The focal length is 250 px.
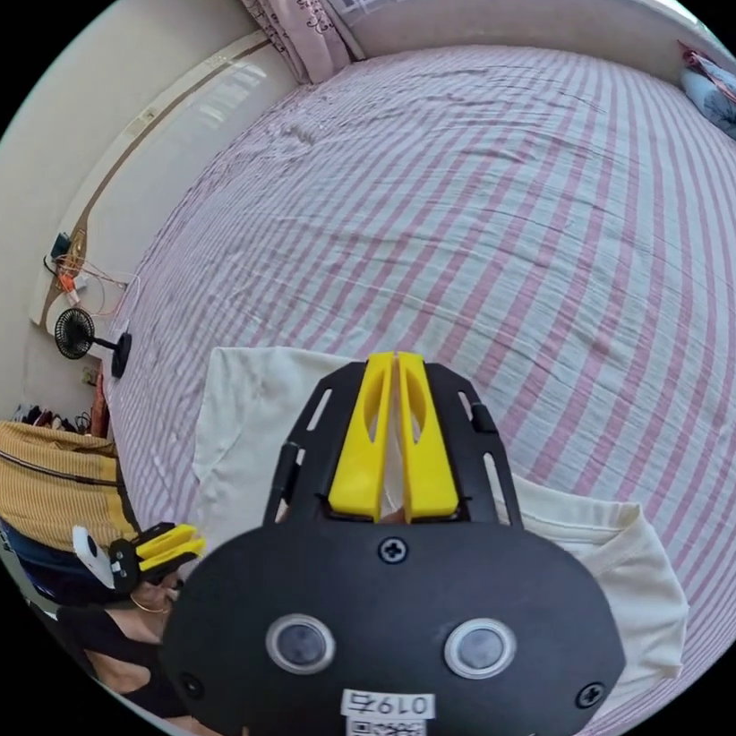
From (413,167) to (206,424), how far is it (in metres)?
0.48

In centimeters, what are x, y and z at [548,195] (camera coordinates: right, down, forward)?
(19.0, -18.5, 18.6)

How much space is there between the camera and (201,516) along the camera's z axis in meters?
0.30

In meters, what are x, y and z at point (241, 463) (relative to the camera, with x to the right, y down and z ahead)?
(-0.157, 0.117, 0.279)

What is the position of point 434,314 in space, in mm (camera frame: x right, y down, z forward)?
(60, -48, 217)

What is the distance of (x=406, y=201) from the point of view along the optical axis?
0.27 m

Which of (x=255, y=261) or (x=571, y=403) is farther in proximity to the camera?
(x=255, y=261)

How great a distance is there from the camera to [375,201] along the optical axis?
298 millimetres

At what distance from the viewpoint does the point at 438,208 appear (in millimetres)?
247

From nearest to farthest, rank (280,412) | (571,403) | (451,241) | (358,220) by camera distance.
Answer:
(571,403) < (451,241) < (280,412) < (358,220)

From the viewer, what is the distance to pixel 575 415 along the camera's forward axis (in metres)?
0.14

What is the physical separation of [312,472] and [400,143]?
0.48 meters

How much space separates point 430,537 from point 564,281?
0.22 m

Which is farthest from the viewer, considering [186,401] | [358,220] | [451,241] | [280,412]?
[186,401]

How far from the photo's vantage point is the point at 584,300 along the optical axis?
155mm

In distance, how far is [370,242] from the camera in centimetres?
28.1

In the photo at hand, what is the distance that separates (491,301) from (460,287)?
31 millimetres

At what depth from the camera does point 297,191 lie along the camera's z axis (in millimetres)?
408

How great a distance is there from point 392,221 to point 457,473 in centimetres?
29.4

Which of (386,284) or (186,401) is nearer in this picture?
(386,284)

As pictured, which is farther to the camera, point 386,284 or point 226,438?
point 226,438

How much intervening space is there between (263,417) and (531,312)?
0.958 feet

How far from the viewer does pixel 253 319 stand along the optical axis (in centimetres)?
34.8
